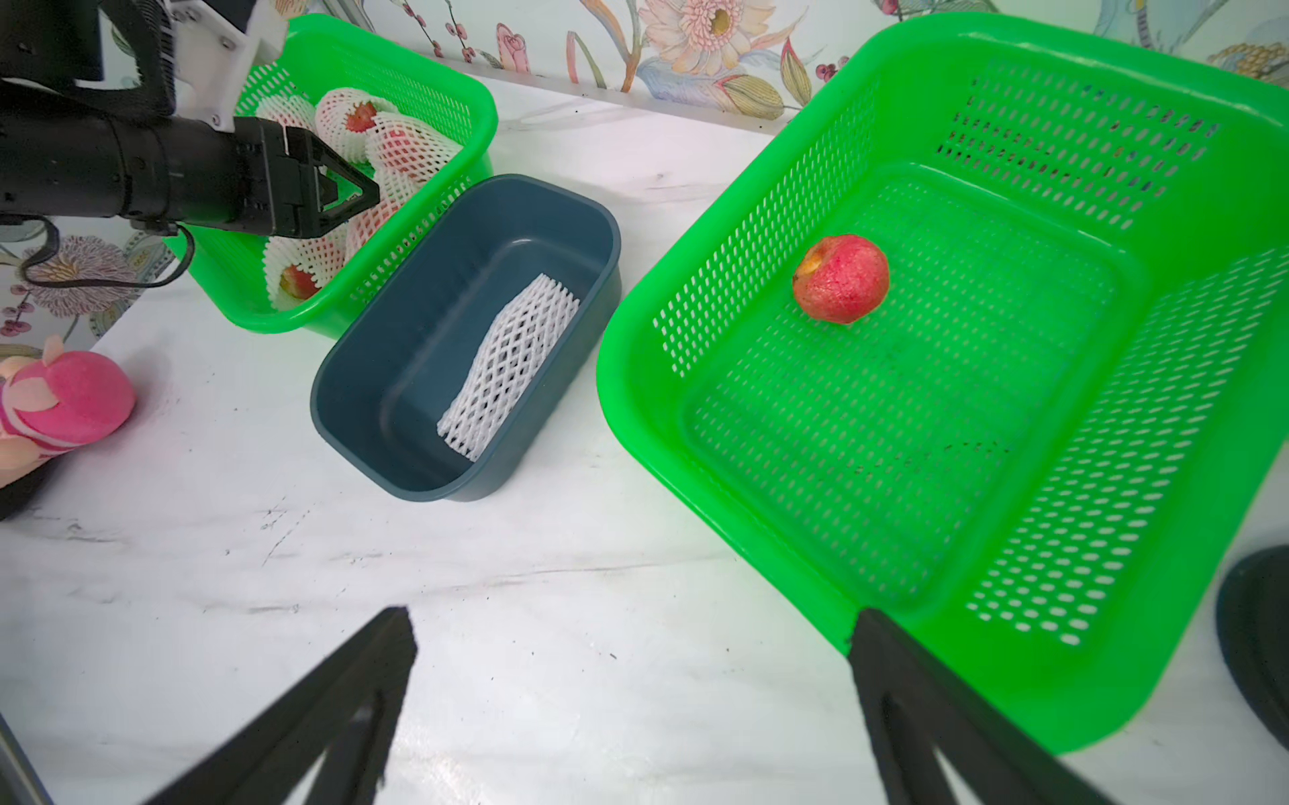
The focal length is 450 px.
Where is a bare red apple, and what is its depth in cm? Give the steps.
Location: (843, 272)
Opposite edges: (803, 260), (882, 300)
Size in pixels = sqrt((882 - 803)^2 + (300 - 260)^2) = 89 px
True size ≈ 5.8 cm
Distance = focal length * true size / size in pixels = 450 * 5.8 / 89 = 29.3 cm
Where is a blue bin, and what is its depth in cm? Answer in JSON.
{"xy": [517, 230], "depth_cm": 42.2}
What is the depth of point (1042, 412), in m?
0.293
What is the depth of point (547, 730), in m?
0.278
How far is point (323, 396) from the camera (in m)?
0.334
